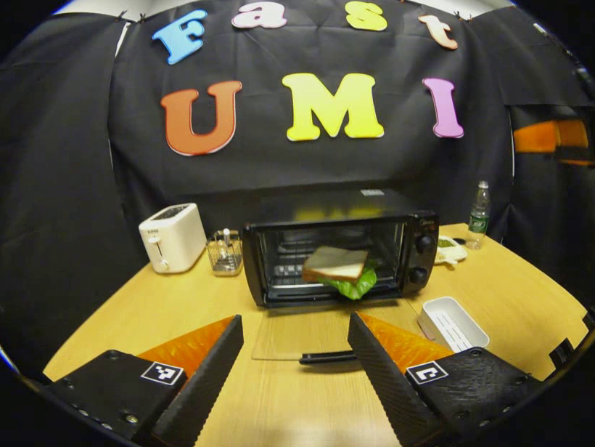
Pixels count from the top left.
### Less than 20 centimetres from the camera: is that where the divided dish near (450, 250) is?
No

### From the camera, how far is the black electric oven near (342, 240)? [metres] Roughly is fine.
About 0.54 metres.

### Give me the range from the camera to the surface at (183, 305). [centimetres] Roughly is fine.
That's 40 centimetres.

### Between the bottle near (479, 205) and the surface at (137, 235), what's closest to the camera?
The bottle near (479, 205) is in front.

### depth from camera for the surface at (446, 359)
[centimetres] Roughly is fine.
The surface at (446, 359) sits about 7 centimetres away.

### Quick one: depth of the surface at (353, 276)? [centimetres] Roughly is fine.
Around 34 centimetres.

